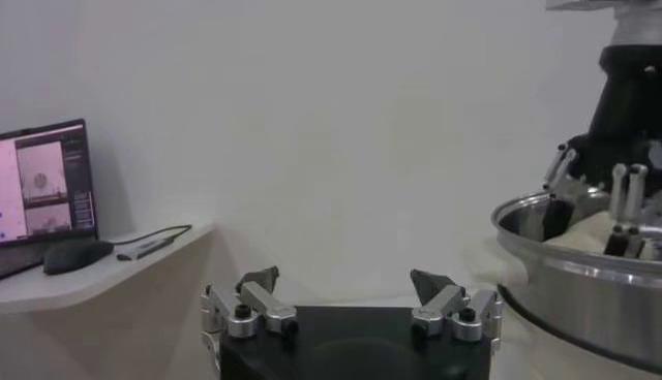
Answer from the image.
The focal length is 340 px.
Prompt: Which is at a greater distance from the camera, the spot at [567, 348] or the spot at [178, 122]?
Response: The spot at [178, 122].

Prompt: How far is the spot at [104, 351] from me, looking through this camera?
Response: 0.836 meters.

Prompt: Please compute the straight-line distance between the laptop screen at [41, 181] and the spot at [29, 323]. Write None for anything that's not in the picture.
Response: 0.418 meters.

